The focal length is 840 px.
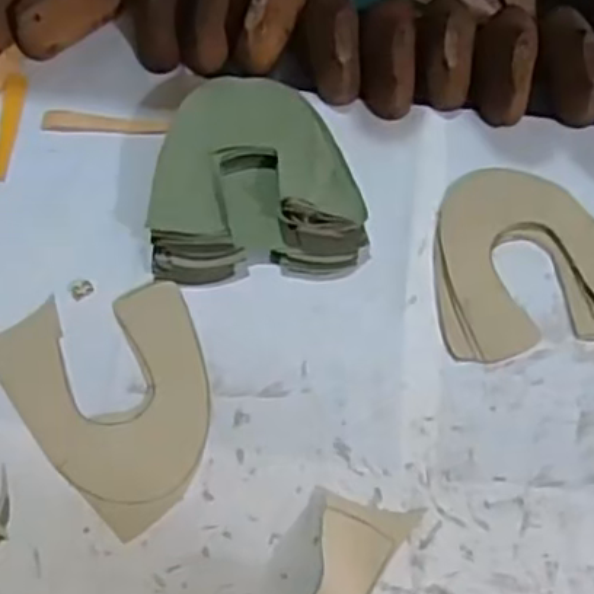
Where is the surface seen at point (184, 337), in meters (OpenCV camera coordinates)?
(-0.089, 0.031, 0.655)

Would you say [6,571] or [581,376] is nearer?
[6,571]

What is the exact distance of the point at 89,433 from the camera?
61.1cm

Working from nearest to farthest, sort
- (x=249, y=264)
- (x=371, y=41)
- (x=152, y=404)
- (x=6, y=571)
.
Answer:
1. (x=6, y=571)
2. (x=152, y=404)
3. (x=249, y=264)
4. (x=371, y=41)

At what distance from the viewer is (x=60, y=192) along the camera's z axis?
725 mm

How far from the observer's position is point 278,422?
0.625 metres

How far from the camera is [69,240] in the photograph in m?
0.698

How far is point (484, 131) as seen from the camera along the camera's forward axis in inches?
30.82

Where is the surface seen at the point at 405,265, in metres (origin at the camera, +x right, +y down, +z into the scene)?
(0.089, -0.025, 0.699)

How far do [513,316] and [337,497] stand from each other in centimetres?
21.2

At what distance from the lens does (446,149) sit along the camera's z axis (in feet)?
2.524

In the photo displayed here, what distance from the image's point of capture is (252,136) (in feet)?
2.326

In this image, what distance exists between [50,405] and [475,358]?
1.083ft

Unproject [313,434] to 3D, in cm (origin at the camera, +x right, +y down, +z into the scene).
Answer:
(1.3, 10.3, 62.2)

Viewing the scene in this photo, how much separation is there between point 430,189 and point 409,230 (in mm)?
50

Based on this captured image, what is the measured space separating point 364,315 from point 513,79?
26.0cm

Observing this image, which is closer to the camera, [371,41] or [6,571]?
[6,571]

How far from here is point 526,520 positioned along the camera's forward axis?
597 millimetres

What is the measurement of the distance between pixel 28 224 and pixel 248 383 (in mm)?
237

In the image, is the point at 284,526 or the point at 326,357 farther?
the point at 326,357

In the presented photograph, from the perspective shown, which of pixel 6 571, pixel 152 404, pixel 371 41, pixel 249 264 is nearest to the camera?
pixel 6 571

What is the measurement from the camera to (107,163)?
744 millimetres

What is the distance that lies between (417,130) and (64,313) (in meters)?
0.358
